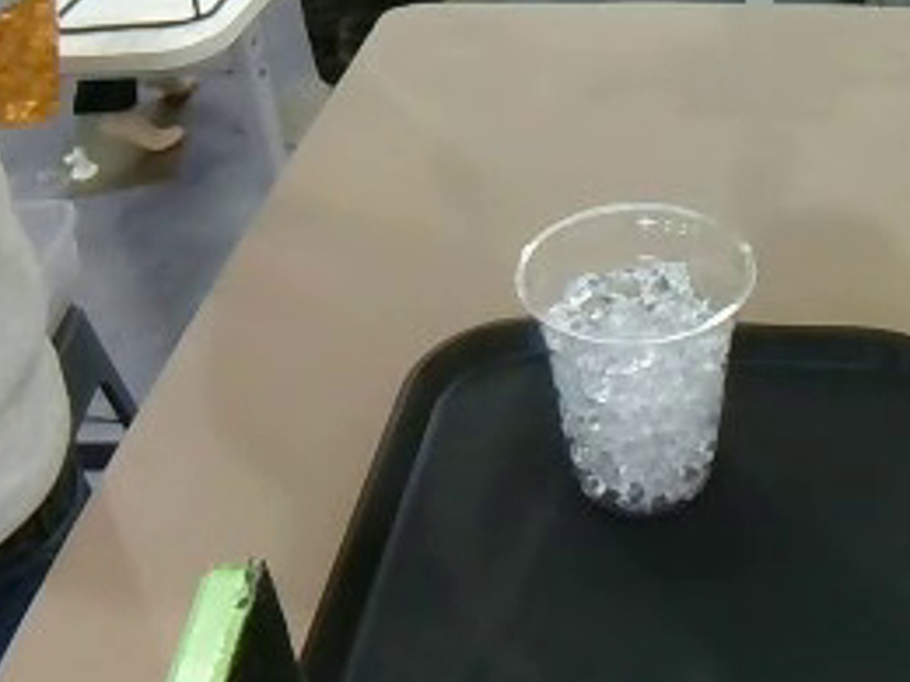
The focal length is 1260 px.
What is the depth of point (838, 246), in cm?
67.8
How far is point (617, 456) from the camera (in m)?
0.495
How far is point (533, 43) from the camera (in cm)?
89.9
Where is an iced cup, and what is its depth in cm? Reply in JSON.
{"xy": [635, 358], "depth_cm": 45.9}
